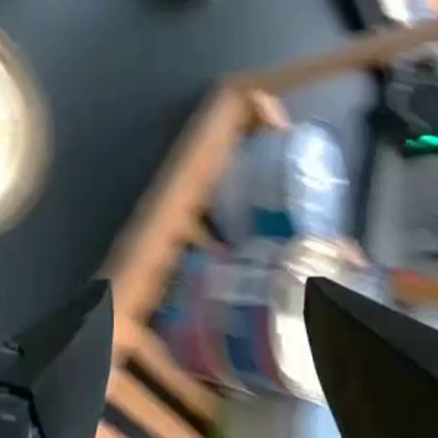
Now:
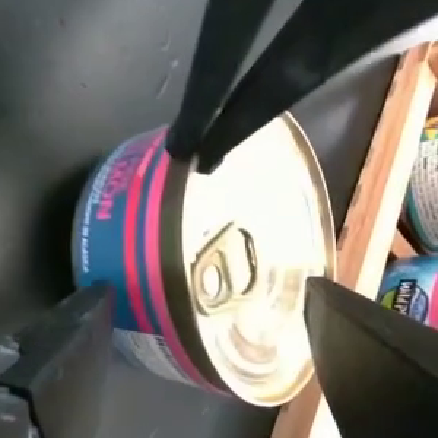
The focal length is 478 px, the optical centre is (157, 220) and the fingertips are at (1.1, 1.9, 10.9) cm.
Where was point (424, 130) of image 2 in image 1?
[231, 142]
